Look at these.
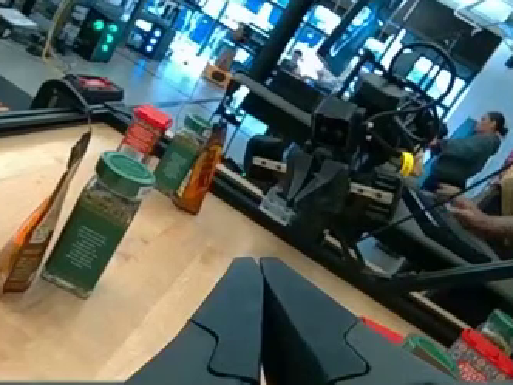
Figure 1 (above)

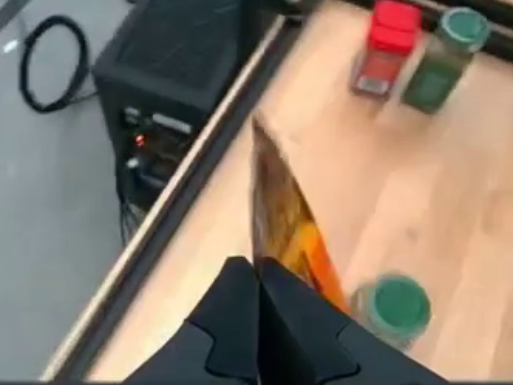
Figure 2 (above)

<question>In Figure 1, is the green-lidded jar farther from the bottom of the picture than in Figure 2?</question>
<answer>no</answer>
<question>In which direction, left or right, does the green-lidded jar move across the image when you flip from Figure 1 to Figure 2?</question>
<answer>right</answer>
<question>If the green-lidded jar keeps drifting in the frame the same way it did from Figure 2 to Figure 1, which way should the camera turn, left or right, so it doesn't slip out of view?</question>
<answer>left</answer>
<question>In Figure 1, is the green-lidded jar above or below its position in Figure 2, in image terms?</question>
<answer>below</answer>
